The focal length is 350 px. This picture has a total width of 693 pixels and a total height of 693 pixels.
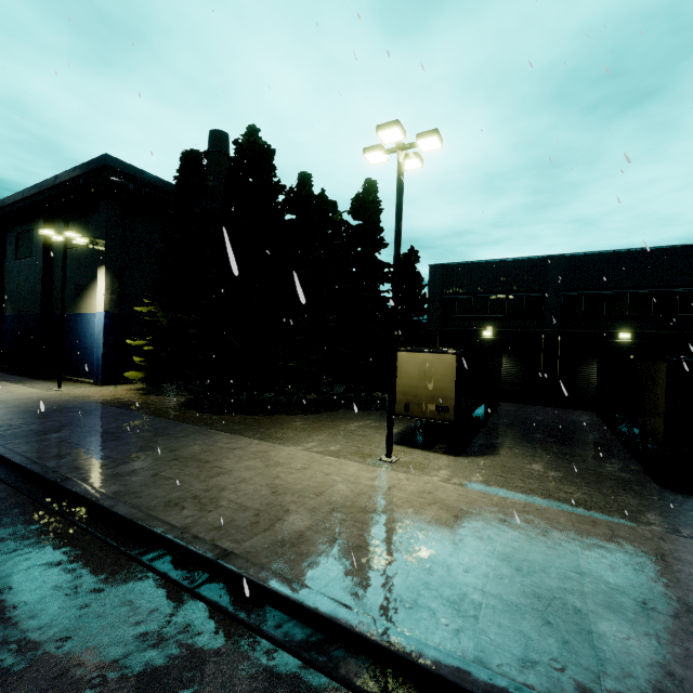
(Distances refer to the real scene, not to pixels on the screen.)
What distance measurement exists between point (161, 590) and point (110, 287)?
83.2 ft

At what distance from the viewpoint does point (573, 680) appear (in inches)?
144

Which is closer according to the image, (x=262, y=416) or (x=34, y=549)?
(x=34, y=549)

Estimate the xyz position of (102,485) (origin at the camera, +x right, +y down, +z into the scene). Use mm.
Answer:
(-5593, 3187, 7938)

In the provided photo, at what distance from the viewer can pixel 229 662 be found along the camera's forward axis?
400 cm

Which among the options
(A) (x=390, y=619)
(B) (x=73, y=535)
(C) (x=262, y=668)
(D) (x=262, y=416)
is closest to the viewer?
(C) (x=262, y=668)

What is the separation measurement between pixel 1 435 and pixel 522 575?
15309 millimetres

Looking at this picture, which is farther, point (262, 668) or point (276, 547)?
point (276, 547)

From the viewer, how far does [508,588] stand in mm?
5043

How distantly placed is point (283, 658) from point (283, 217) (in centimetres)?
1944

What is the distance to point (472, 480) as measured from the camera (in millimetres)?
9609

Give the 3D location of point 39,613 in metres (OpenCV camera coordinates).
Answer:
(-4.06, 3.53, 4.59)

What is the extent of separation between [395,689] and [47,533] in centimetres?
667

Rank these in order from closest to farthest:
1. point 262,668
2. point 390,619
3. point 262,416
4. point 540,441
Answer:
point 262,668 → point 390,619 → point 540,441 → point 262,416

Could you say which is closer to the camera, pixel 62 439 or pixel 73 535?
pixel 73 535

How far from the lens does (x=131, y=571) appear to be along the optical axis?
216 inches

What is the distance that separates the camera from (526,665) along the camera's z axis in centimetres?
382

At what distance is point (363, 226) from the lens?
21359 mm

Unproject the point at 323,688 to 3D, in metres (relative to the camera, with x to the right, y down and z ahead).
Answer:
(-0.25, 3.69, 3.74)

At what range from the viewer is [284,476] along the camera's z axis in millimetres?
8875

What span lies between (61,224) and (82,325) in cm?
932

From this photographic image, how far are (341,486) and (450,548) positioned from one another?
122 inches

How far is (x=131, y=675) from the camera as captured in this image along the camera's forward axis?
12.5 ft
